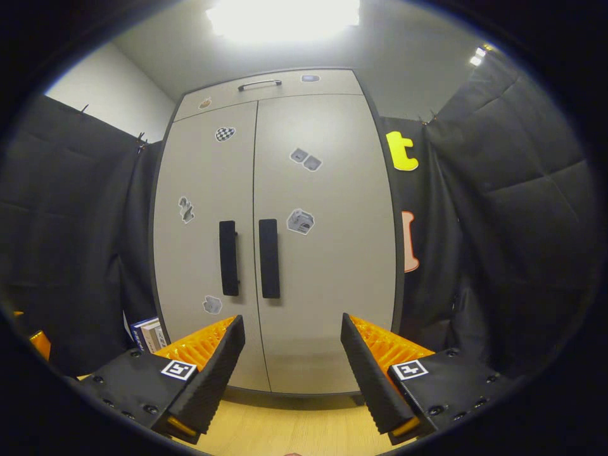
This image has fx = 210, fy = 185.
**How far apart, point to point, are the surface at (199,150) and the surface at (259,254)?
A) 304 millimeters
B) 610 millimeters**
A) 304 millimeters

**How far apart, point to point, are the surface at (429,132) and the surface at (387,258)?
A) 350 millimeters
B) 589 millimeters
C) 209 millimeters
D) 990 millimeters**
B) 589 millimeters

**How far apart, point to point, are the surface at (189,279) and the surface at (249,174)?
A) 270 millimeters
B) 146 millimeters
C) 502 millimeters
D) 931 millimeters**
A) 270 millimeters

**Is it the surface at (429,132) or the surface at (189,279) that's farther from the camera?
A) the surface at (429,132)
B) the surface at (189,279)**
A) the surface at (429,132)

